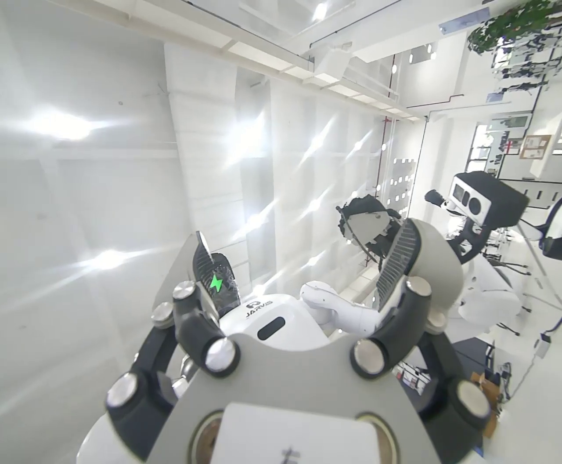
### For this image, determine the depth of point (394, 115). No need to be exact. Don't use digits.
twenty feet

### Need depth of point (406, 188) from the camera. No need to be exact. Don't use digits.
twenty-three feet

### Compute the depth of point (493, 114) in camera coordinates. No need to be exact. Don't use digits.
sixteen feet

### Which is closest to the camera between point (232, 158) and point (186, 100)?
point (186, 100)

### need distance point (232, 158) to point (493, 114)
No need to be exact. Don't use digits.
twenty-one feet

